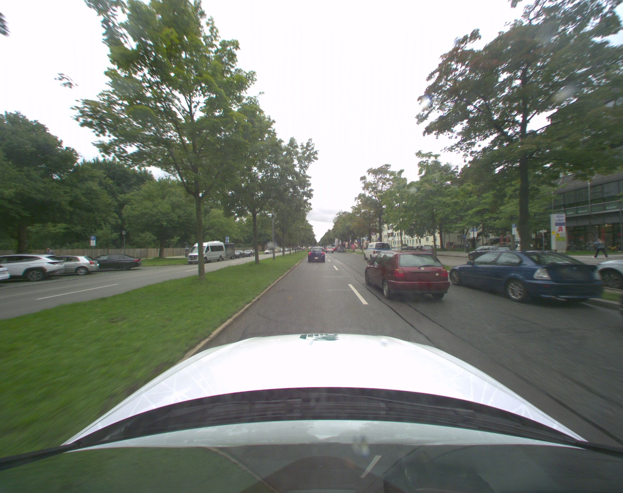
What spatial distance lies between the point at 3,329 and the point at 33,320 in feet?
1.27

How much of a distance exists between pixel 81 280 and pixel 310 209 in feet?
71.8

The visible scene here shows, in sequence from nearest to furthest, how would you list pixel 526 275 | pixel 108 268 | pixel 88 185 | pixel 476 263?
pixel 526 275 < pixel 476 263 < pixel 88 185 < pixel 108 268

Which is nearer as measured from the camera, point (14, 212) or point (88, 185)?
point (14, 212)

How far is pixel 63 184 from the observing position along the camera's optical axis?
1868cm

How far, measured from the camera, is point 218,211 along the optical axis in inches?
2772

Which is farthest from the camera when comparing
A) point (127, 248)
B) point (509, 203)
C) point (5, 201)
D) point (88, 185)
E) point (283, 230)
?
point (127, 248)

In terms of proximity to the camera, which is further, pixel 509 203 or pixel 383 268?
pixel 509 203

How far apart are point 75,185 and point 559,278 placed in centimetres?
2958

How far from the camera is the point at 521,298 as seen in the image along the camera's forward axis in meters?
6.10

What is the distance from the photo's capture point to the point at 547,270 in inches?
228

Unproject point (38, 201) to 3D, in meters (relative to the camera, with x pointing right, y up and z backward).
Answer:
(-20.13, 3.15, -16.90)

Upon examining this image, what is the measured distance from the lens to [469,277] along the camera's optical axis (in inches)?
327

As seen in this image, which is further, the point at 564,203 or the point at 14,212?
the point at 564,203

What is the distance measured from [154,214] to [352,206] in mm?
27853

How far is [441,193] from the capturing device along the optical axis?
1662cm

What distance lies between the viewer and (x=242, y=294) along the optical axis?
6602mm

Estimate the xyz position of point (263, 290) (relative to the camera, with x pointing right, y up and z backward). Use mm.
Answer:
(-1703, -1464, -7612)

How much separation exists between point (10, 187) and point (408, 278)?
20466 millimetres

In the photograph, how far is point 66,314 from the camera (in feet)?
15.4

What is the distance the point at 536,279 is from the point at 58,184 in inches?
1107

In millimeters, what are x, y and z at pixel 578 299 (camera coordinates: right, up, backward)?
(6996, -1421, -6198)

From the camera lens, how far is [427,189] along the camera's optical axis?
14353mm
